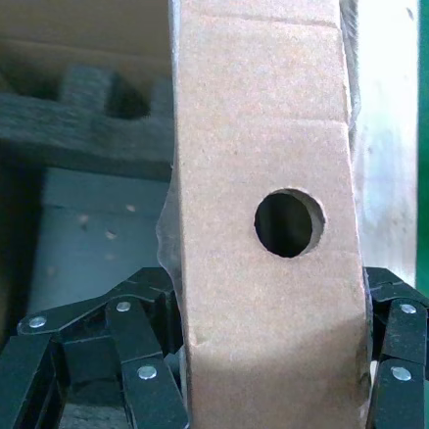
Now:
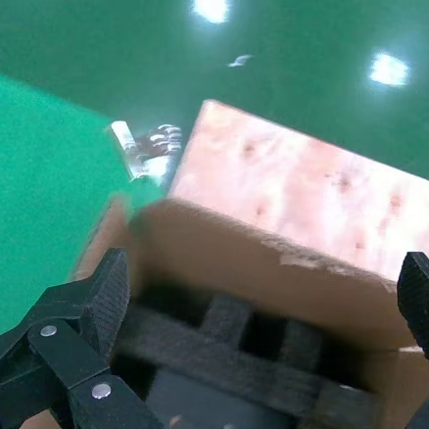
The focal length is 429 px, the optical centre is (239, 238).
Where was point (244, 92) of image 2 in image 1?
out of view
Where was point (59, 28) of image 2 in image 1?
out of view
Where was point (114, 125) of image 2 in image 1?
out of view
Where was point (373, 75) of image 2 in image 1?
out of view
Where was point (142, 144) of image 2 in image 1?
out of view
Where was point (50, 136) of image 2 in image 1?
out of view
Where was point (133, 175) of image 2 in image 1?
out of view
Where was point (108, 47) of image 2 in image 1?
out of view
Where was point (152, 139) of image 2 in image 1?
out of view
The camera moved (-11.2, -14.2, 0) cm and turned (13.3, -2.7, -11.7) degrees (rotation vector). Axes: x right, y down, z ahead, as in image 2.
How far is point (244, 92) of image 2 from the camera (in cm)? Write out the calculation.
Match in image 1: out of view, so can't triangulate
Depth: about 53.8 cm
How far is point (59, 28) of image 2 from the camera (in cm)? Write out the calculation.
Match in image 1: out of view, so can't triangulate
Depth: about 52.6 cm
